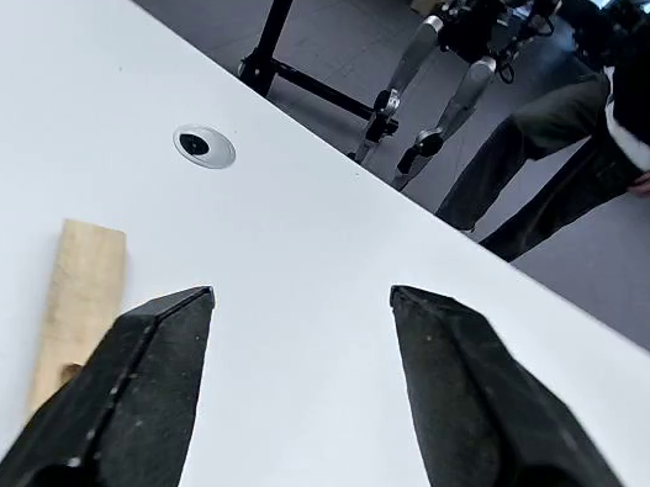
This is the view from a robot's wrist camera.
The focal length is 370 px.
[request] How far is the spot at pixel [109, 5] from me, looking through this camera? Round it. Say it as you would aloud.
[reply] Forty-three centimetres
[request] How far does the camera sit from the spot at pixel [172, 160]? Round it. Say it as you would aloud.
[reply] Thirty-three centimetres
[request] What is the distance between the camera and the spot at pixel [135, 17]? Round it. Say it as you would aloud.
[reply] Forty-four centimetres
[request] How far does the spot at pixel [417, 294] lie from the point of view of this shot? Round it. Say it as you would aloud.
[reply] Nine centimetres
[request] Which one is less deep in the scene, the spot at pixel [152, 385] or the spot at pixel [79, 242]?
[reply] The spot at pixel [152, 385]
